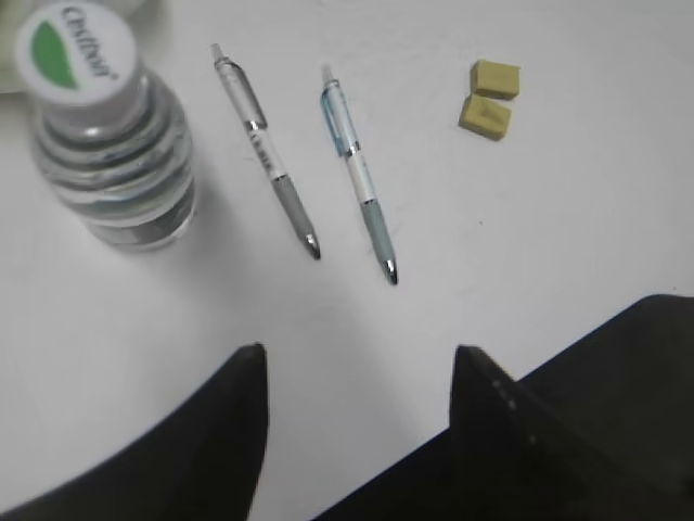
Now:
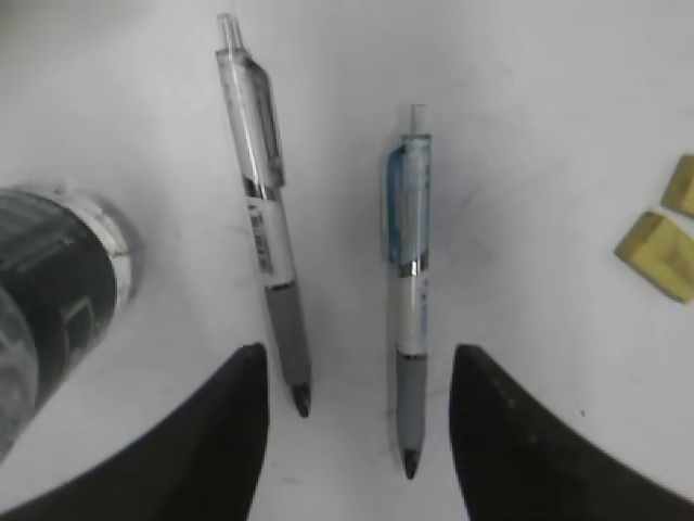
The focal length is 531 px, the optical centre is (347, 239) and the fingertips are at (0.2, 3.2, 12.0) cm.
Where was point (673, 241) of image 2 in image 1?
[482, 104]
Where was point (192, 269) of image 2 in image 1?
[226, 186]
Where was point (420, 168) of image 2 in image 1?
[337, 95]
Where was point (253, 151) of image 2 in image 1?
[245, 104]
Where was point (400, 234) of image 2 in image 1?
[340, 137]
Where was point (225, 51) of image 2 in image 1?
[218, 61]
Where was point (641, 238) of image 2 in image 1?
[466, 107]
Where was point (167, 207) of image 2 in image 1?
[204, 152]
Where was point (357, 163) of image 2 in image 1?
[304, 109]
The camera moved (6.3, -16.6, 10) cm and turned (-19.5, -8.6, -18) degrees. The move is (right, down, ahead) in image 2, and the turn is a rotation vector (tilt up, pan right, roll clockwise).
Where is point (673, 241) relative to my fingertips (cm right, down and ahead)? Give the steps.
Match in image 1: (482, 104)
Lens distortion: small
Corrected for the turn = (482, 104) rotated by (19.5, 8.6, 18) degrees = (675, -51)
Parallax in y = -51 - 241 = -292 px
Pixels from centre = -51 - 239 = -290 px
Depth = (focal length * move down - pixels from centre * move ahead) / parallax = (531 * (-16.6) - (-290) * 10) / (-292) = (-8814.6 - (-2900)) / (-292) = -5914.6 / (-292) = 20.3 cm
Right of the camera = (x - centre x) * depth / focal length = (673 - 347) * 20.3 / 531 = 12.5 cm
Down from the camera = (y - centre y) * depth / focal length = (241 - 239) * 20.3 / 531 = 0.1 cm
Offset = (right, down, depth) - fingertips = (12.5, 0.1, 20.3) - (0.2, 3.2, 12.0) = (12.3, -3.1, 8.3) cm
Between the fingers? no
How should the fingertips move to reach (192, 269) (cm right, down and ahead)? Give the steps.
Match in image 1: (226, 186)
Lens distortion: small
Corrected for the turn = (226, 186) rotated by (19.5, 8.6, 18) degrees = (353, -32)
Parallax in y = -32 - 269 = -301 px
Pixels from centre = -32 - 239 = -271 px
Depth = (focal length * move down - pixels from centre * move ahead) / parallax = (531 * (-16.6) - (-271) * 10) / (-301) = (-8814.6 - (-2710)) / (-301) = -6104.6 / (-301) = 20.3 cm
Right of the camera = (x - centre x) * depth / focal length = (192 - 347) * 20.3 / 531 = -5.9 cm
Down from the camera = (y - centre y) * depth / focal length = (269 - 239) * 20.3 / 531 = 1.1 cm
Offset = (right, down, depth) - fingertips = (-5.9, 1.1, 20.3) - (0.2, 3.2, 12.0) = (-6.1, -2.1, 8.3) cm
Between the fingers? no
